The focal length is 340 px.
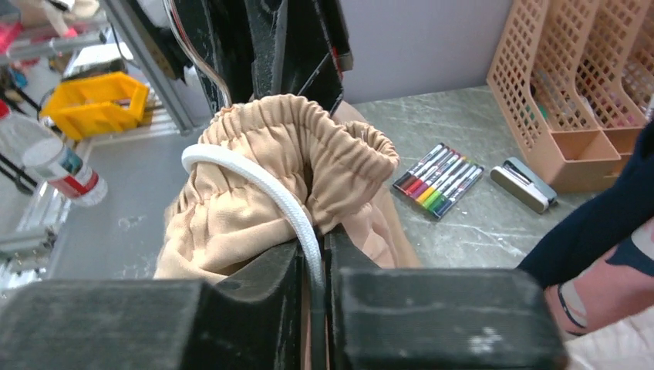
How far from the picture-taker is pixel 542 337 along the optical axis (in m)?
0.030

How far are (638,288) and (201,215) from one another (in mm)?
333

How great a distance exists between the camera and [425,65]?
71.2 centimetres

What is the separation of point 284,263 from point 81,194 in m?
0.664

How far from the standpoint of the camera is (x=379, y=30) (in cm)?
64.2

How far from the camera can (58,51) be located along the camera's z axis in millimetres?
949

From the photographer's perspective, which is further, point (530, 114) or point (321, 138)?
point (530, 114)

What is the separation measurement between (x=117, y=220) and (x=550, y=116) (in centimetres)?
84.9

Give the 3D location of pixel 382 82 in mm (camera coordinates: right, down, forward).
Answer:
(109, -220, 732)

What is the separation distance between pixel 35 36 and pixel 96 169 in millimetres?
626

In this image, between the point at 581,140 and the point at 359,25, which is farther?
the point at 359,25

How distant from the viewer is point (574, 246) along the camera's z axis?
328mm

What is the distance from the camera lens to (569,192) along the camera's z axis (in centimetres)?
56.6

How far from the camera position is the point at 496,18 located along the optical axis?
65.1 centimetres

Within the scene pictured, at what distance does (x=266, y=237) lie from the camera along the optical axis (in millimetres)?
107

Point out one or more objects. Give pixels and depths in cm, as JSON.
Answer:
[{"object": "hook", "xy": [194, 55], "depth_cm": 14.3}, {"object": "white drawstring", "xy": [262, 181], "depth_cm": 10.7}]

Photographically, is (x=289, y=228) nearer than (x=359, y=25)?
Yes

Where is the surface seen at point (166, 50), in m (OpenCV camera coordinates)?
(-0.224, -0.178, 0.446)
